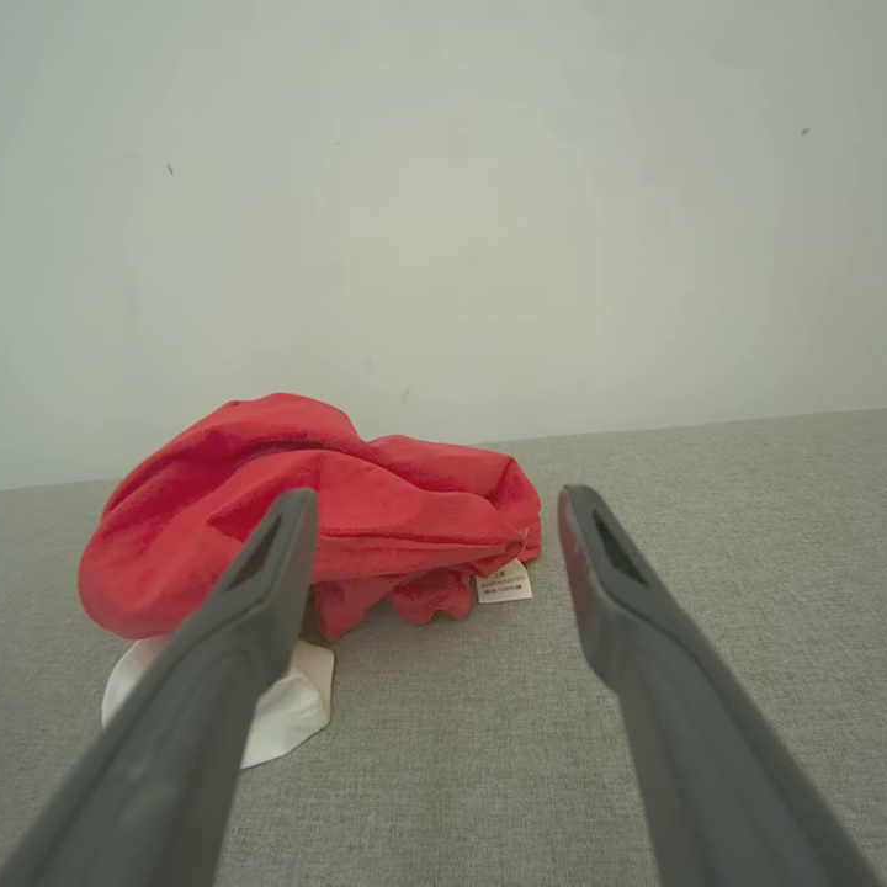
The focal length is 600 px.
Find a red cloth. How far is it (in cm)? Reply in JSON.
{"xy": [428, 506], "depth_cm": 23.9}
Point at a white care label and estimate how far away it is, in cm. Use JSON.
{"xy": [504, 587], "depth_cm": 29.7}
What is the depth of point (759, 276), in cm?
56.3
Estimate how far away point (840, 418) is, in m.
0.46
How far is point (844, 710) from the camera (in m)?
0.22
